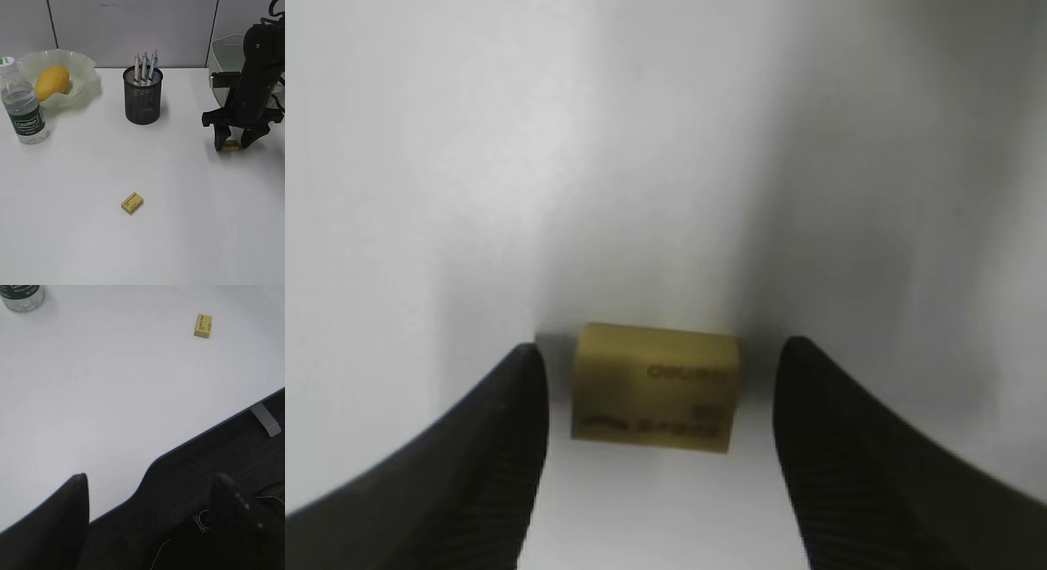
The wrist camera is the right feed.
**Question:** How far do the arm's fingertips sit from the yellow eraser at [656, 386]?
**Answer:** Roughly 0.013 m.

